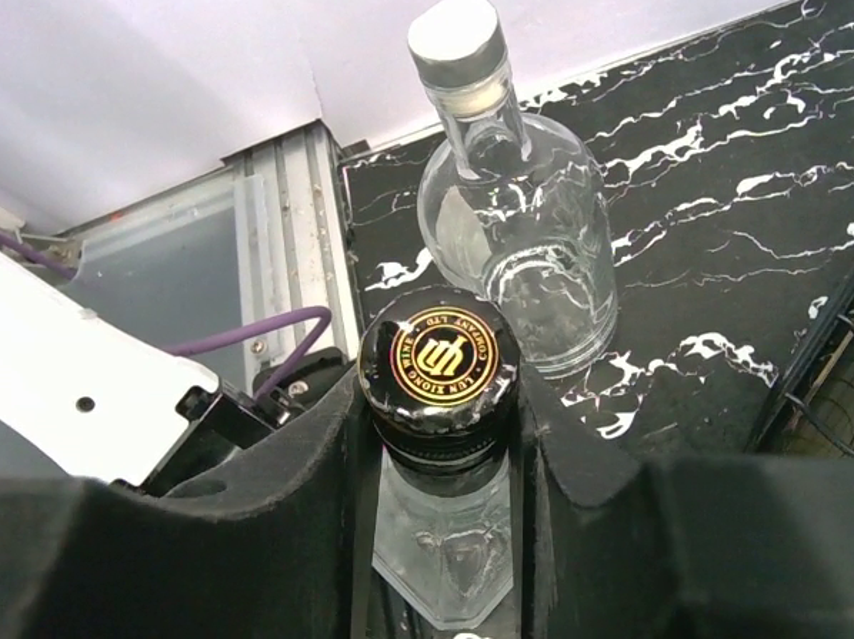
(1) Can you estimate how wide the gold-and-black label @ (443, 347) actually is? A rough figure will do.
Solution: 2 cm.
